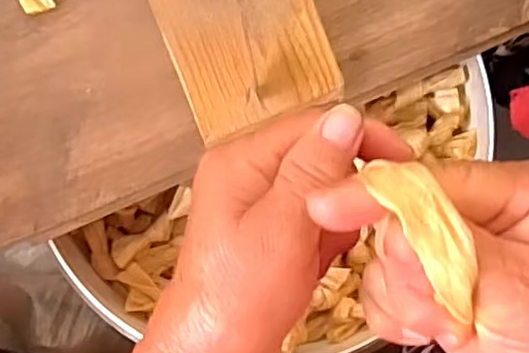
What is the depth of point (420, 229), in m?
0.199
